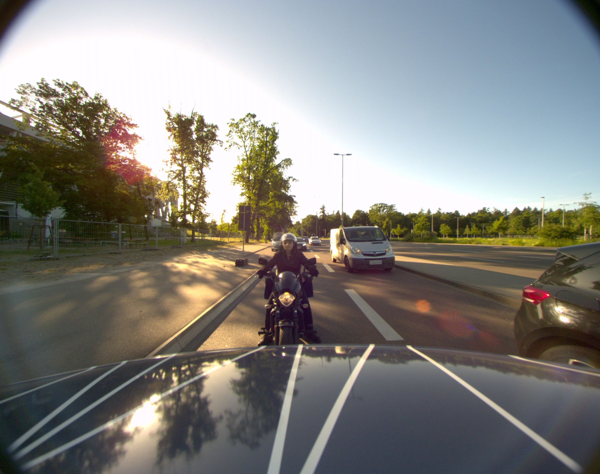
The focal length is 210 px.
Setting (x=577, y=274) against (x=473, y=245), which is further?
(x=473, y=245)

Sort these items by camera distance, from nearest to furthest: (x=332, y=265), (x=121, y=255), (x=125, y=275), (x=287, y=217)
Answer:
(x=125, y=275), (x=332, y=265), (x=121, y=255), (x=287, y=217)

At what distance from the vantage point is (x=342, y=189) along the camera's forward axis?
90.5ft

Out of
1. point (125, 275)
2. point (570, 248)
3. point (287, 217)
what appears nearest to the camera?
point (125, 275)

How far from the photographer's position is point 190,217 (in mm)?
35053

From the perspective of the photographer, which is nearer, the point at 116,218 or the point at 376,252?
the point at 376,252

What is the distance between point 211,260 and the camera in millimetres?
12944

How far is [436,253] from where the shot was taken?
1694cm

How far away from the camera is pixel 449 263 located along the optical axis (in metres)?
11.6

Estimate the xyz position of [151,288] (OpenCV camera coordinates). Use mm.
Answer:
(-4453, 1443, 6251)

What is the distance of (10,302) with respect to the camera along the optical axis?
15.4 ft

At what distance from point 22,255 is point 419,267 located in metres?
22.0

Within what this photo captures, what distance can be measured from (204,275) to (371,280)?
20.8 feet

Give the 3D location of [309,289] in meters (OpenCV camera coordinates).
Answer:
(0.11, 0.65, 2.76)

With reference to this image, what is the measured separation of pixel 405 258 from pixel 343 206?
14.3m

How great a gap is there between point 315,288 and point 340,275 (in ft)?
20.4

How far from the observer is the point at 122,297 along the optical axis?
5.24 meters

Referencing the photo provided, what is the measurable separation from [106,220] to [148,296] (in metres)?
28.4

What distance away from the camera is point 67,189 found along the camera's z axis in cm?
2270

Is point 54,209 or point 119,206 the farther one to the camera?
point 119,206

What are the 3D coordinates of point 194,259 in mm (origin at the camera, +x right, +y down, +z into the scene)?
(-6633, 1271, 13095)

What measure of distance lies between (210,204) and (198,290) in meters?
32.6

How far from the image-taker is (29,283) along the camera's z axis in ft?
20.8
